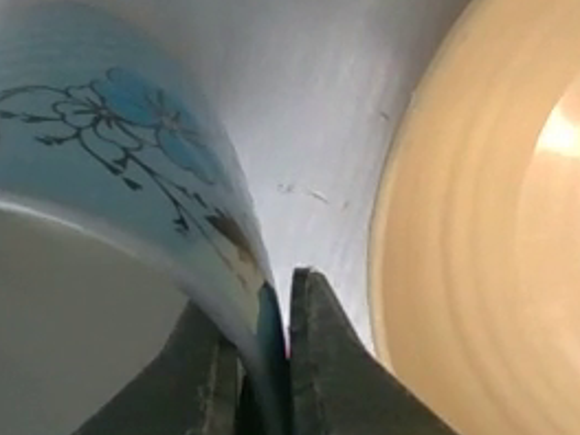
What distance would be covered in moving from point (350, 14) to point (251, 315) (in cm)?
9.8

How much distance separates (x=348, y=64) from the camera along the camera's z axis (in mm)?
198

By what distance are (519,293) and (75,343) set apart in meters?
0.099

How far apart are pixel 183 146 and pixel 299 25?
0.213 feet

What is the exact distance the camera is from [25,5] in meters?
0.205

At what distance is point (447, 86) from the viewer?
0.173 metres

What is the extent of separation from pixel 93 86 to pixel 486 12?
0.225 feet

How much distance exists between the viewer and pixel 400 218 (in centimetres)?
18.7

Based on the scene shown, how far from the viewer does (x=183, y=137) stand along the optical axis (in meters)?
0.143

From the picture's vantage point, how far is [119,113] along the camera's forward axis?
13.5 cm

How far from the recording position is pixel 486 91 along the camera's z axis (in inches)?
7.13

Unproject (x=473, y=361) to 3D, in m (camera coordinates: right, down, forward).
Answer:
(0.041, 0.032, 0.217)

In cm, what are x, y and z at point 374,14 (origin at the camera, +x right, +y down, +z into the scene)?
(1.7, -4.1, 19.2)

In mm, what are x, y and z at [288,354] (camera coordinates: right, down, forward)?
(0, 16, 114)

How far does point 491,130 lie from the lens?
0.190 metres

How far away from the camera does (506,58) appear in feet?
0.578
